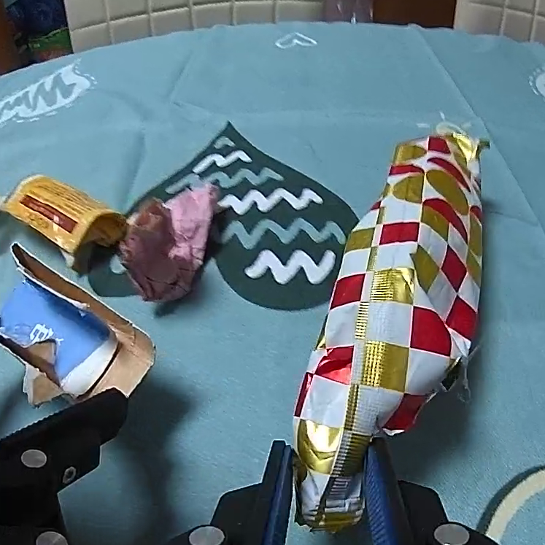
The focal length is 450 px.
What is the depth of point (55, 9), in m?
1.712
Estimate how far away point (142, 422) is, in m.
0.169
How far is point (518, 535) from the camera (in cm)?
14.7
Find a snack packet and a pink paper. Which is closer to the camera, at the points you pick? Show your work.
Snack packet: at (402, 312), depth ≈ 12.4 cm
Pink paper: at (163, 249), depth ≈ 19.0 cm
Comparison: 12.4 < 19.0
Answer: snack packet
